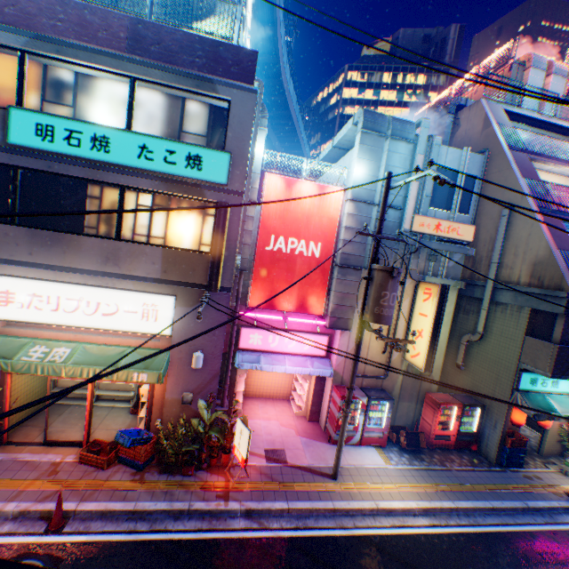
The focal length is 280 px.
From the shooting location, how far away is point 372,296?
7871 millimetres

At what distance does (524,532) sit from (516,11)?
76963mm

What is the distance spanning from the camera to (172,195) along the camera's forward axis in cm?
853

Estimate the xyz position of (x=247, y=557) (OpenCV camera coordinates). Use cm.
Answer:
(-88, 655, 682)

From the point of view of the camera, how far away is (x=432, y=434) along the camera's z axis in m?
11.9

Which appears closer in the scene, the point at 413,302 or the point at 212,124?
the point at 212,124

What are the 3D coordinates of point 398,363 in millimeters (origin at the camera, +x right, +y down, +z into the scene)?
(4963, 3418, 12359)

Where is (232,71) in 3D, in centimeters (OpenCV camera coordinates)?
(-151, -619, 827)

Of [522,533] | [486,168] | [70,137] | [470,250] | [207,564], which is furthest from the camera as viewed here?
[486,168]

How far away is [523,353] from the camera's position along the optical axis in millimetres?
11078

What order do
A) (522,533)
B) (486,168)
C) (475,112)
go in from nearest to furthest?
(522,533) < (486,168) < (475,112)

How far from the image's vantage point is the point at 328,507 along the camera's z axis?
27.3ft

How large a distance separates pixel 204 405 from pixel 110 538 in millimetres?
3478

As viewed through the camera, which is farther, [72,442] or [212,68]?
[72,442]

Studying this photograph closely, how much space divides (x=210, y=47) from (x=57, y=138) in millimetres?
4926

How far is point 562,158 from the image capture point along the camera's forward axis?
14.0m

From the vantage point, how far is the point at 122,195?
8305mm

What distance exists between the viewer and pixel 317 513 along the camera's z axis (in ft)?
27.2

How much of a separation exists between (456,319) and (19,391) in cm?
1835

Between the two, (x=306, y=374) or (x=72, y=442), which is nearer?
(x=72, y=442)

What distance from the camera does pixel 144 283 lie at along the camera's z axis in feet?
28.1

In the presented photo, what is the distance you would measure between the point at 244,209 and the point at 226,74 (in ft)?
12.6

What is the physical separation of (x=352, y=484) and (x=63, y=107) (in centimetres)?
1460
